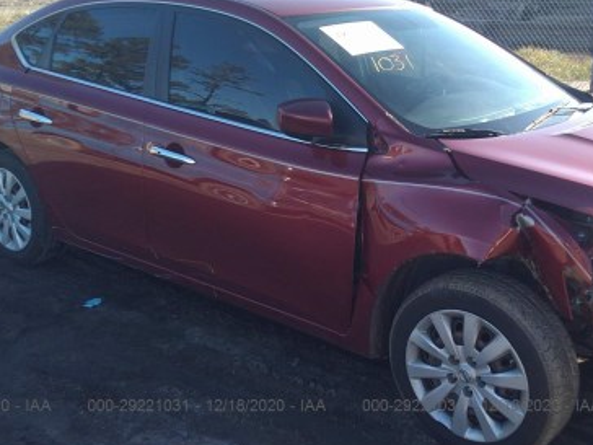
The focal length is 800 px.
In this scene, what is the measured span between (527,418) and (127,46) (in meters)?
2.92

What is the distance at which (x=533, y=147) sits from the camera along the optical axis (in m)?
3.43

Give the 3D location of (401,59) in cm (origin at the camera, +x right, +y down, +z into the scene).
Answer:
(53, -82, 397)

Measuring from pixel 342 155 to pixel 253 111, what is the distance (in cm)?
60

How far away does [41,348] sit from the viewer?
4.26m

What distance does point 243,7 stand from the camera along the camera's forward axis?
4.09 meters

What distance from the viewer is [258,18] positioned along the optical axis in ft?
13.1

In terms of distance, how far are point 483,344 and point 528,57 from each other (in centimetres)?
1093

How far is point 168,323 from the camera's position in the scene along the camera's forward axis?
4501mm

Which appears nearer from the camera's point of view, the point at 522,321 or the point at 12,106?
the point at 522,321

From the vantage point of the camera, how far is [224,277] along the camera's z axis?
13.4 feet

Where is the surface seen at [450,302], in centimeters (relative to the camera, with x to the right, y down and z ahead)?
(62, 32, 321)

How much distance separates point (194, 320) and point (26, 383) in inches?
37.7

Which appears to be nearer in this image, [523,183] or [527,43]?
[523,183]

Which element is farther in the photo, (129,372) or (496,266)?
(129,372)

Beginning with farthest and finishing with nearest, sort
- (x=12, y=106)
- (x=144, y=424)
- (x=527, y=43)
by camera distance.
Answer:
1. (x=527, y=43)
2. (x=12, y=106)
3. (x=144, y=424)

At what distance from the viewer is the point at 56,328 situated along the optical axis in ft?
14.7

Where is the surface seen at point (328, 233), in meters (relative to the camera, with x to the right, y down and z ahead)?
(0.14, 0.05, 3.59)

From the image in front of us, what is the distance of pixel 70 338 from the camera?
4368 millimetres

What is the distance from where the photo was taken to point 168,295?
484 centimetres

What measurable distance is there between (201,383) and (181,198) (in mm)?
933

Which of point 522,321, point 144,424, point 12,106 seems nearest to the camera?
point 522,321

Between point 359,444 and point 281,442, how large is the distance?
332 millimetres
